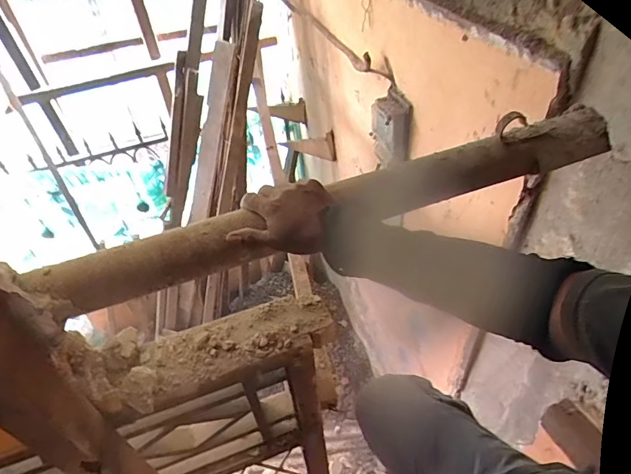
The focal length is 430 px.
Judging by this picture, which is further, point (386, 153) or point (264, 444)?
point (386, 153)

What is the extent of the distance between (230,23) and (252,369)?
170.0 cm

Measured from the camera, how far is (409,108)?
4.078 feet

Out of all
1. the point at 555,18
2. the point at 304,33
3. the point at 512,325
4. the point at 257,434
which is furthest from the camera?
the point at 304,33

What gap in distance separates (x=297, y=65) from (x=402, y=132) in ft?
3.79

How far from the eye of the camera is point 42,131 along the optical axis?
2.12 m

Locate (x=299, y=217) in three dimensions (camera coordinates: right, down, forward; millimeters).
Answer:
(-21, -24, 540)

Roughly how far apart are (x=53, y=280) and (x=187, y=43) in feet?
6.13

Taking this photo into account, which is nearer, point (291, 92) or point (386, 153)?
point (386, 153)

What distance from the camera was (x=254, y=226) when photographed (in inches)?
22.31

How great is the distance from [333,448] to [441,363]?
1.19 metres

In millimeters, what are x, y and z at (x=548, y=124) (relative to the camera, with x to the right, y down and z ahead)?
(347, -167, 646)

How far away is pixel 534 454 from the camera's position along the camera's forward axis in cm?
126.7

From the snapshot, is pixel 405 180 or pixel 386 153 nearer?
pixel 405 180

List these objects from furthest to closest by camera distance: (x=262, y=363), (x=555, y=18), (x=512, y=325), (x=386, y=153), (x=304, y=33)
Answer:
(x=304, y=33) > (x=386, y=153) > (x=555, y=18) > (x=262, y=363) > (x=512, y=325)

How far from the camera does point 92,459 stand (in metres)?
0.57

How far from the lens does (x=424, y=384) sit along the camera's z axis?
29.88 inches

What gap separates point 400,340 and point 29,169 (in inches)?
79.90

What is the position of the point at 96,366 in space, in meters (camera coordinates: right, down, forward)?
(-0.341, 0.201, 0.675)

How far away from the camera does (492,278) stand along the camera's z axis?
473 mm

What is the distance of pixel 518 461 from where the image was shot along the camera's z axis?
0.59m

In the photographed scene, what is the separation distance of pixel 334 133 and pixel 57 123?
4.603ft

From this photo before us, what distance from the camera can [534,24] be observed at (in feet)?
2.66
